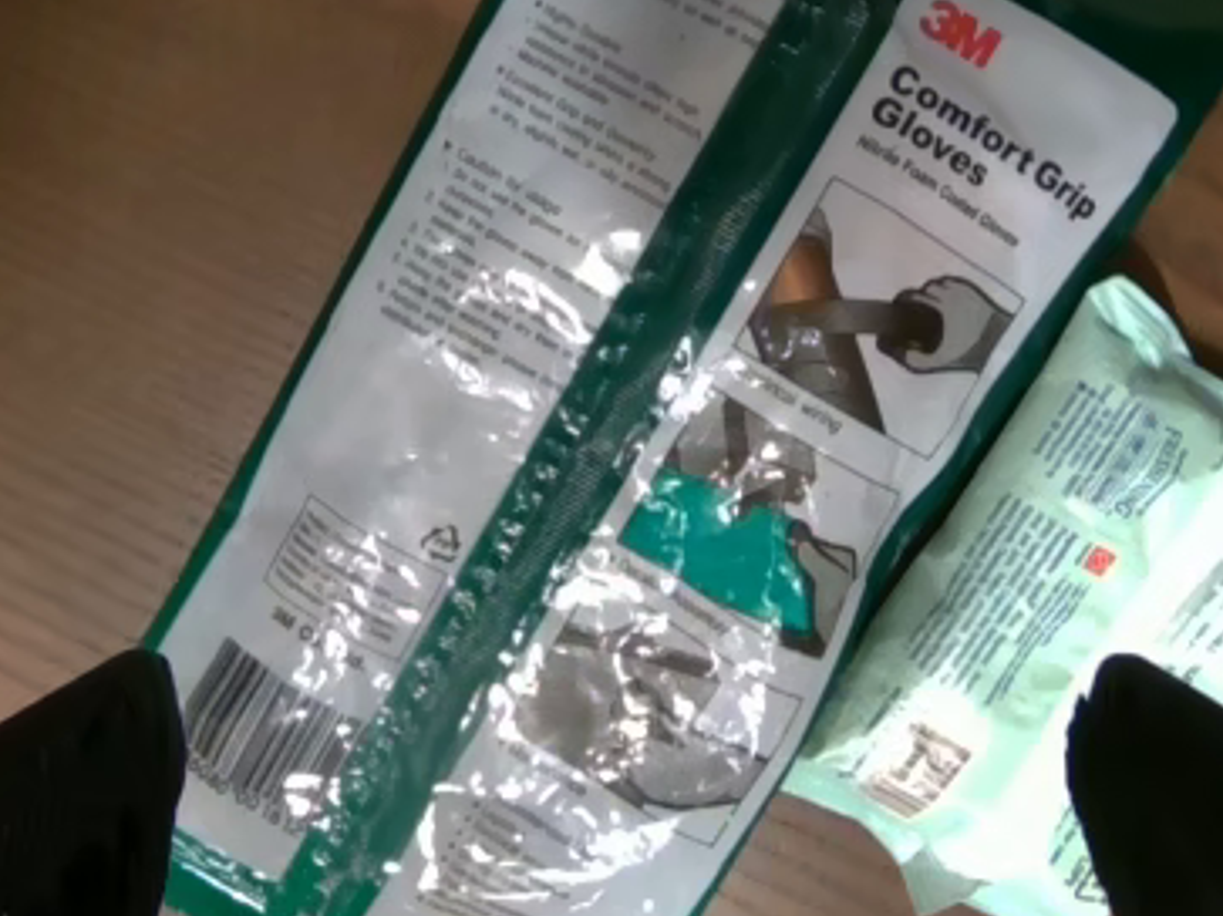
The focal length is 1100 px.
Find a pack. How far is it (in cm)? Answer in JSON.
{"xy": [860, 35], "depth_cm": 21.1}
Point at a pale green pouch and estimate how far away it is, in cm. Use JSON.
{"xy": [1160, 533], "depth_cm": 21.3}
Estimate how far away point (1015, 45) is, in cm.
21.3
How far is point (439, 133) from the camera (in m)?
0.224
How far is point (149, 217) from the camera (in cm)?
23.7
